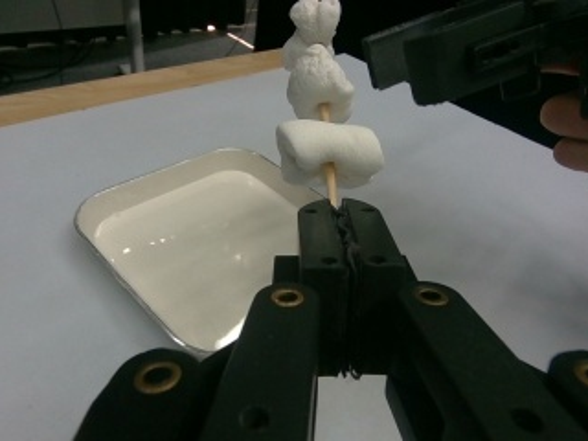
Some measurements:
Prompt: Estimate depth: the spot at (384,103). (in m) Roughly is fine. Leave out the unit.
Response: 0.50

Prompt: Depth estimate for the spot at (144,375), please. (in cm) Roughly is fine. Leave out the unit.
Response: 6

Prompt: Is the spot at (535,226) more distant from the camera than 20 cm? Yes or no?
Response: Yes.

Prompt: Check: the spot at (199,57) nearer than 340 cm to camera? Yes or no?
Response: Yes.

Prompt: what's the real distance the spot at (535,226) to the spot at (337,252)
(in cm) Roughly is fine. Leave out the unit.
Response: 34

